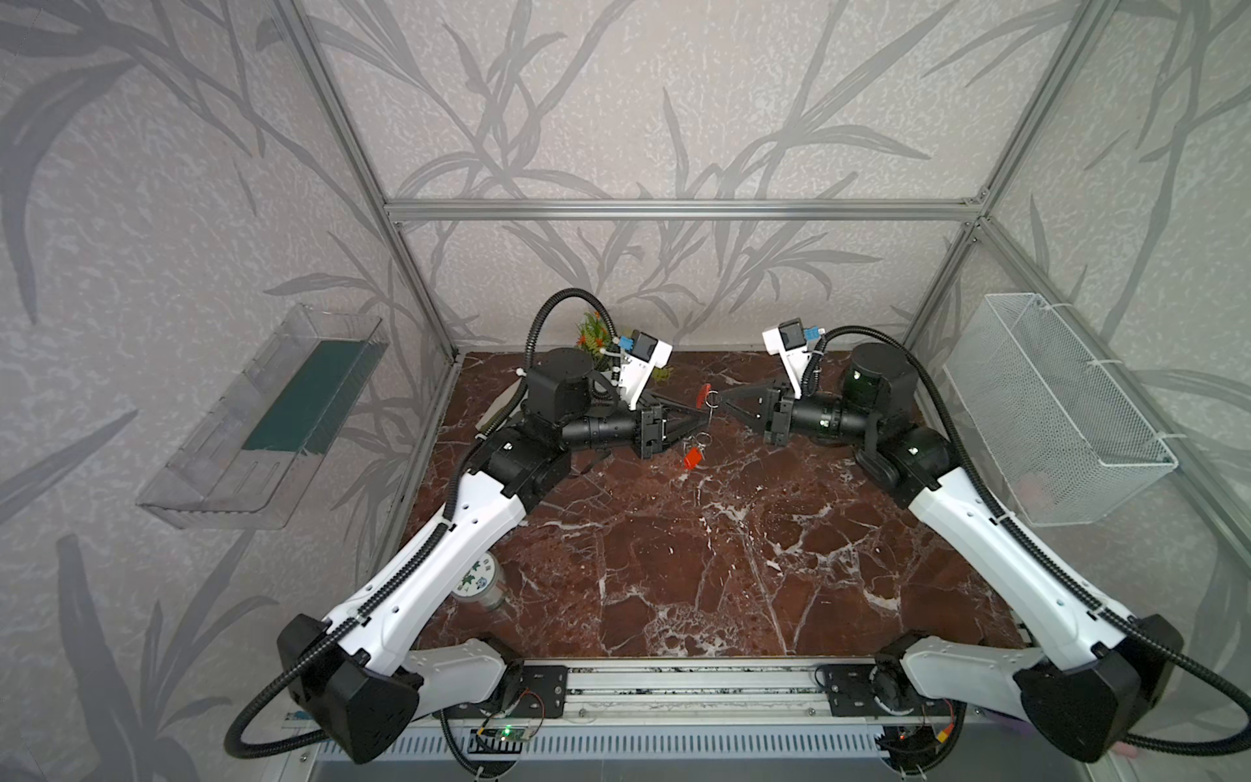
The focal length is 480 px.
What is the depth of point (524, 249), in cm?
106.5
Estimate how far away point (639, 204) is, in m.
0.969
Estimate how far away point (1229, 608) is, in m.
0.576
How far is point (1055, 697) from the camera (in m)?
0.417
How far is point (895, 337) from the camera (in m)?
1.265
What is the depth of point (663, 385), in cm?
116.9
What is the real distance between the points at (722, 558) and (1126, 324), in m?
0.724
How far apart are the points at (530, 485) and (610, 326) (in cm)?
20.9
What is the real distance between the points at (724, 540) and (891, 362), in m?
0.526
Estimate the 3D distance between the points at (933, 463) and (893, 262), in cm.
74.9
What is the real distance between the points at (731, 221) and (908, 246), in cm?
40.7
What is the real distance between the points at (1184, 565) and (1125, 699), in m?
0.390
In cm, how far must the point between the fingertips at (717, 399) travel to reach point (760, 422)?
6.6
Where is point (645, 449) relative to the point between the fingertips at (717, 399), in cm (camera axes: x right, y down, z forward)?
-9.4, 5.9, -7.8
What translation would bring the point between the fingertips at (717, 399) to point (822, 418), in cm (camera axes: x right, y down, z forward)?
11.8, 2.2, -6.3
